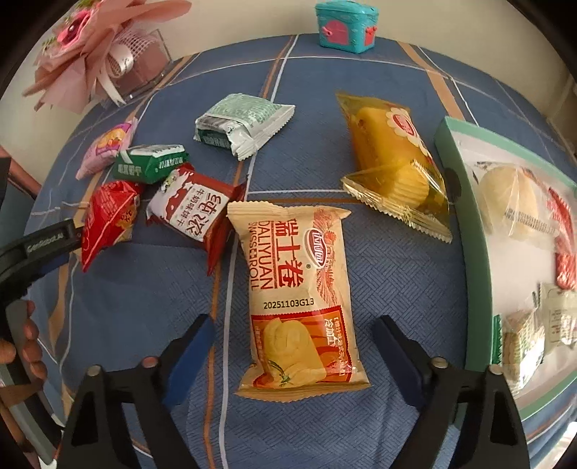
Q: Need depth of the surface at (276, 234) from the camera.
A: 0.100m
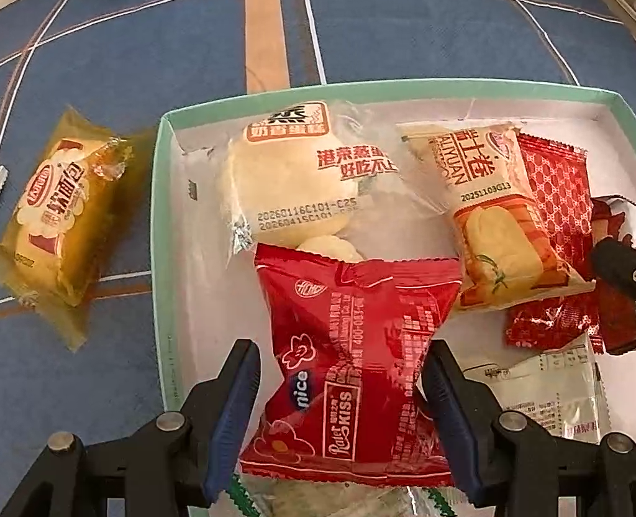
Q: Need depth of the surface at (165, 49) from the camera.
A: 0.219m
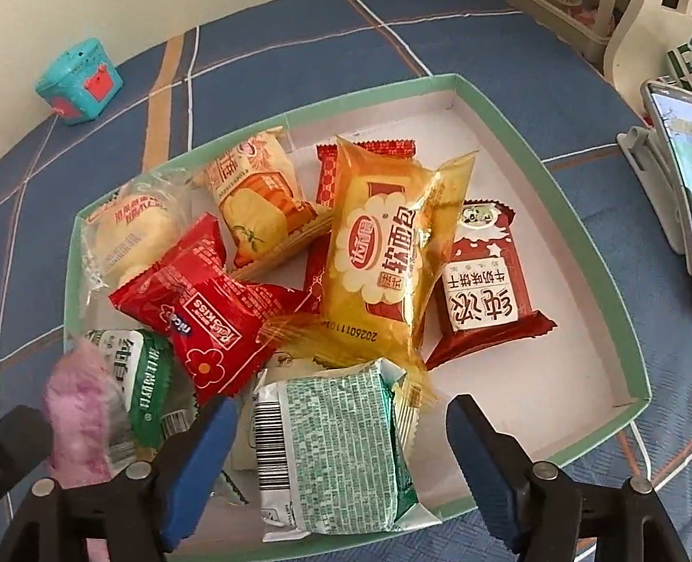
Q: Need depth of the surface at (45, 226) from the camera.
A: 0.254m
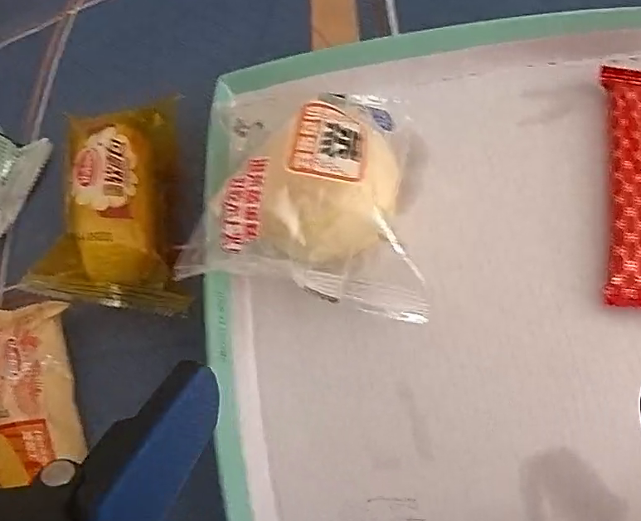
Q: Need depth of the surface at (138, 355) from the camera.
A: 0.213m
